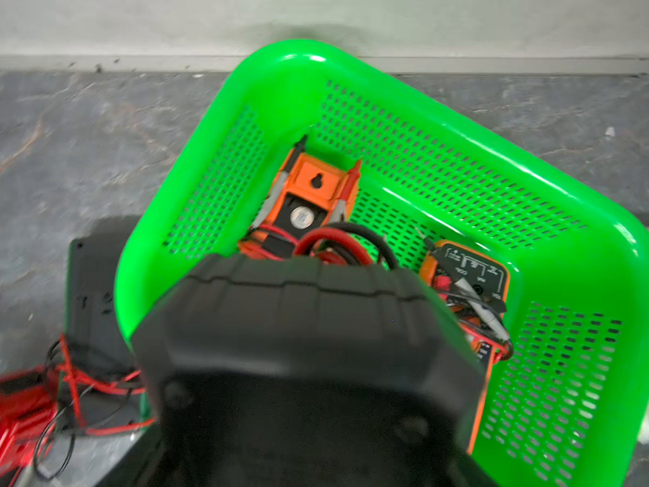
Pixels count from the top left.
I'm trying to figure out if the surface at x=25, y=172 or the surface at x=612, y=409 is closer to the camera. Which?
=> The surface at x=612, y=409
What's the distance from my viewpoint to the surface at x=32, y=62, in millimeters?
=> 281mm
If I'm looking through this camera, how far away is the surface at x=63, y=148, in millimeters?
=> 273mm
Compute the norm of the vector from the surface at x=612, y=409 to the surface at x=582, y=208. I need it in millimeters.
=> 138mm
